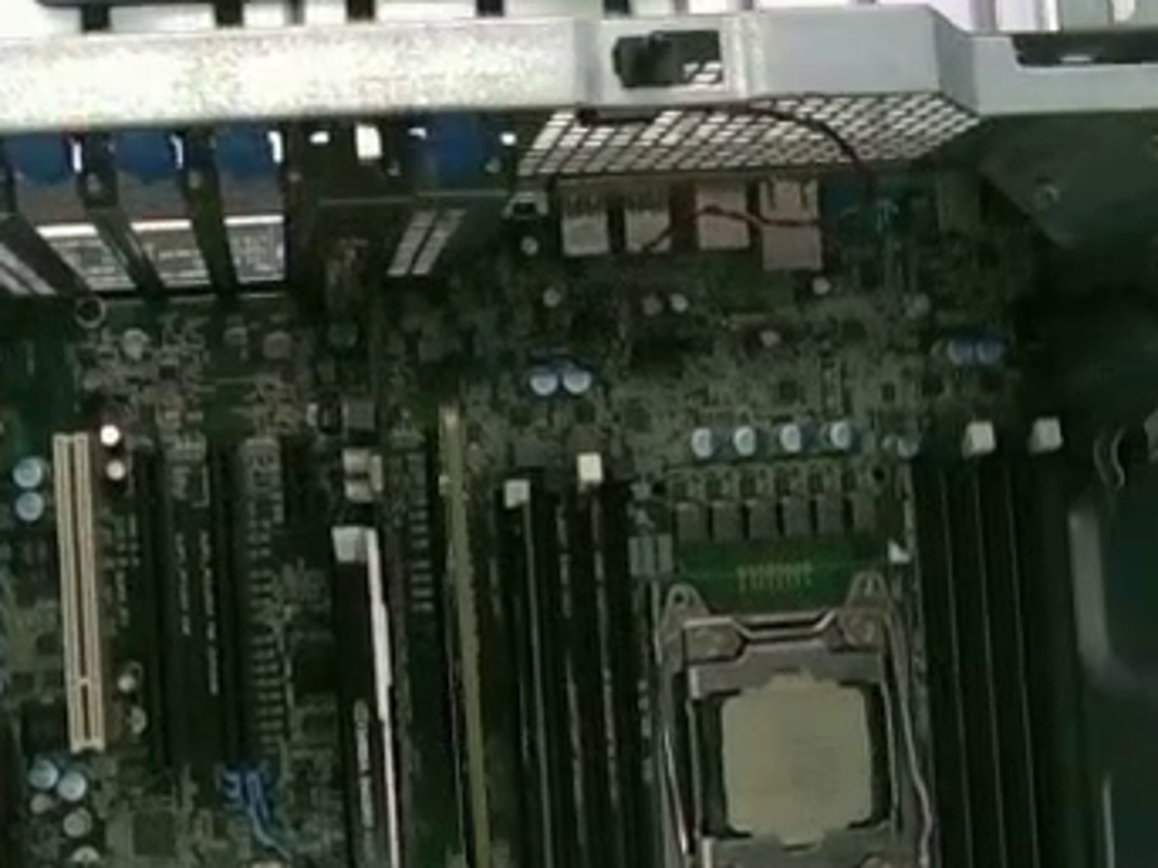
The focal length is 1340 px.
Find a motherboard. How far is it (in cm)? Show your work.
Position in the image: (572, 596)
Endpoints: (5, 719), (1070, 645)
Apparent span = √((1070 − 5)² + (719 − 645)²) = 1068 px
Actual span ≈ 30.9 cm
Distance from the camera = focal length × actual span ÷ apparent span = 1340 × 30.9 ÷ 1068 = 38.8 cm
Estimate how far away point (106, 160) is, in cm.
26.5
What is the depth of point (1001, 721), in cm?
39.1
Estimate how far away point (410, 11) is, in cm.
40.6
